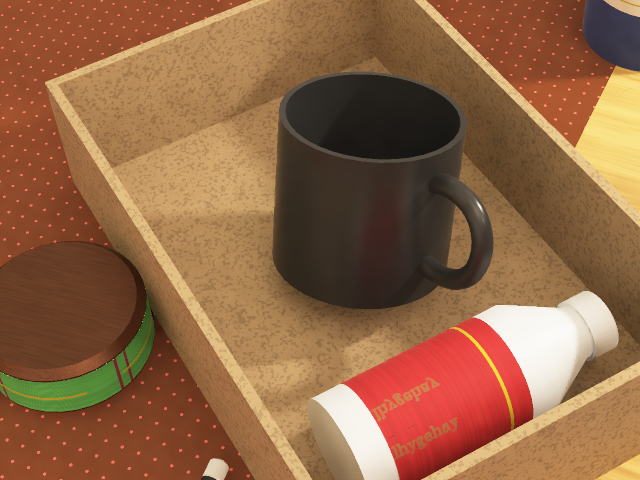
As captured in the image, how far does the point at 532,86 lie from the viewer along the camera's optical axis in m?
0.74

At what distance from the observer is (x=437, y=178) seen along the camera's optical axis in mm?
572

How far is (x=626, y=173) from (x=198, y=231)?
23.6 cm

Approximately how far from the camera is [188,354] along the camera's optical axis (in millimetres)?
601

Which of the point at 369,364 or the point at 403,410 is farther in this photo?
the point at 369,364

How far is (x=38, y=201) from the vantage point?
699 millimetres

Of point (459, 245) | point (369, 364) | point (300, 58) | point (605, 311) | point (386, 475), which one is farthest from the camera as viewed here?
point (300, 58)

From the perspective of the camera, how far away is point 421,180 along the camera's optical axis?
571mm

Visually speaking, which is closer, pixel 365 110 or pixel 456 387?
pixel 456 387

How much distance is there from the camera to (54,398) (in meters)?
0.59

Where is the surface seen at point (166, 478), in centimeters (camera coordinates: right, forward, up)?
(-7.1, 58.3, -11.0)

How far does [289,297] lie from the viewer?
0.64m

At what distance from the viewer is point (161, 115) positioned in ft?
2.30

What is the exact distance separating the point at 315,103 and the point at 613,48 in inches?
8.32

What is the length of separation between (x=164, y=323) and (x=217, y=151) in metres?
0.13

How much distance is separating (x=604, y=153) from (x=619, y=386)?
21.9cm

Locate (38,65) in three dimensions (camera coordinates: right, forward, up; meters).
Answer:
(-0.172, 0.772, 0.107)
